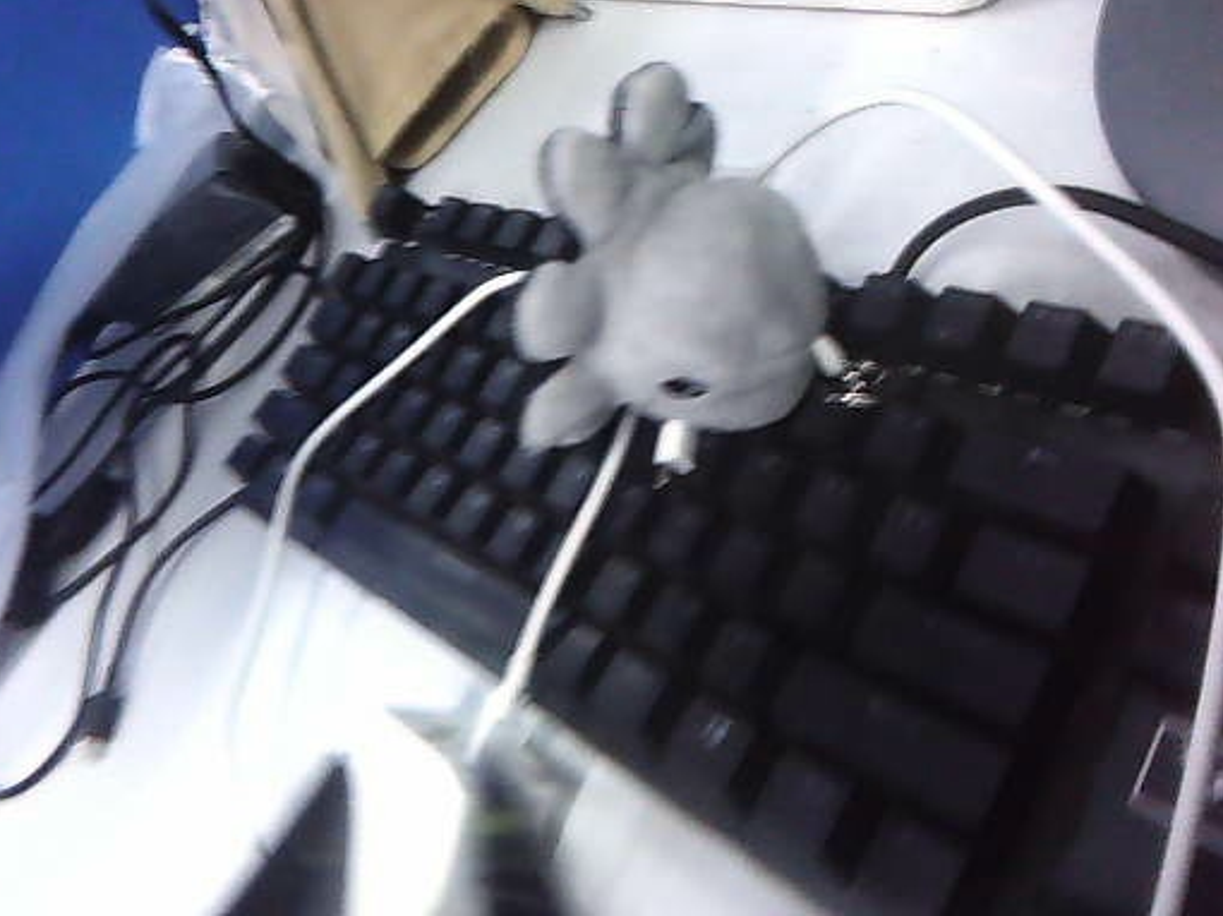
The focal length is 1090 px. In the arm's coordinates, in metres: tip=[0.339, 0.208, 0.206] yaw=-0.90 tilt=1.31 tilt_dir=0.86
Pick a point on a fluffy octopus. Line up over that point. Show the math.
Fluffy octopus: pixel (679, 293)
Where the gripper would land: below the picture
Error right in the picture ≈ -0.006 m
Error up in the picture ≈ 0.117 m
Picture right, in the arm's axes = (cos(yaw), sin(yaw)) = (cos(-0.90), sin(-0.90)) = (0.622, -0.783)
Picture up, in the arm's axes = (-sin(yaw), cos(yaw)) = (0.783, 0.622)
Move = error right * picture right + error up * picture up = -0.006 * (0.622, -0.783) + 0.117 * (0.783, 0.622) = (0.088, 0.077) m
New position = tip + move = (0.339, 0.208) + (0.088, 0.077) = (0.427, 0.285) m
Length of the move = sqrt(0.088^2 + 0.077^2) = 0.117 m
Lined up before the move (within 0.02 m)? 0.117 >= 0.02, so no
